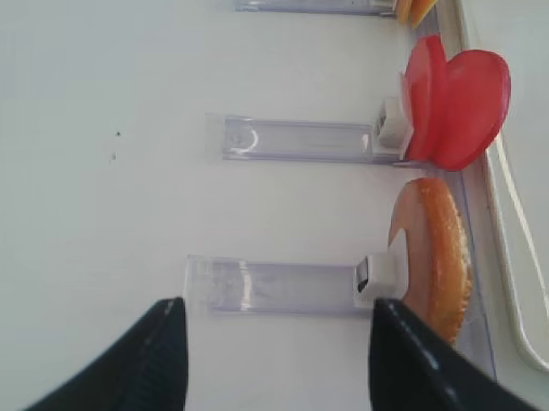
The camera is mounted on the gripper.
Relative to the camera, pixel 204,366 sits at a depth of 0.32 m.
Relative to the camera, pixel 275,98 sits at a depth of 0.41 m.
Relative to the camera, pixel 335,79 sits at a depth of 0.42 m.
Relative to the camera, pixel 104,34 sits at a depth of 0.43 m.
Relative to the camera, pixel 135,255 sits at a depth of 0.35 m.
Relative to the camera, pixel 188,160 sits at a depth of 0.38 m.
